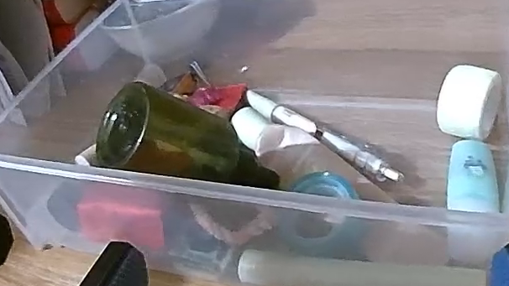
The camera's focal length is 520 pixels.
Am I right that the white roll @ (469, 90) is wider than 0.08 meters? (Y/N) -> N.
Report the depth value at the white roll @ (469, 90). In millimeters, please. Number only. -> 261
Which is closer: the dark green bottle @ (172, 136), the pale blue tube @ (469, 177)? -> dark green bottle
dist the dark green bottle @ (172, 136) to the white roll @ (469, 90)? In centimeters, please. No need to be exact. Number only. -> 15
